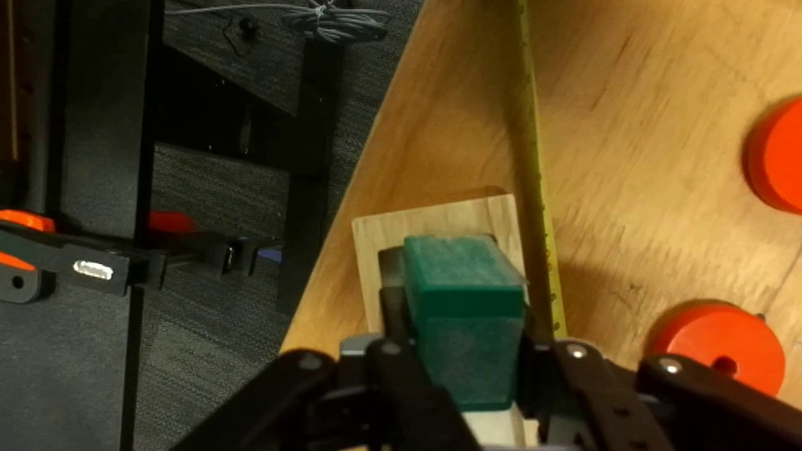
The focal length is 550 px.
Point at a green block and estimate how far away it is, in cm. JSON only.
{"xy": [465, 282], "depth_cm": 14.2}
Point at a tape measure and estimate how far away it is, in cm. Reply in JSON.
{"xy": [534, 183], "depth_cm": 18.7}
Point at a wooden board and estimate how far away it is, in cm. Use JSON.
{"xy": [478, 216], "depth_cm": 17.8}
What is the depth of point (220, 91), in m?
0.557
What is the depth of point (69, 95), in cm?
29.3
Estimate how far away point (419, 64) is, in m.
0.189
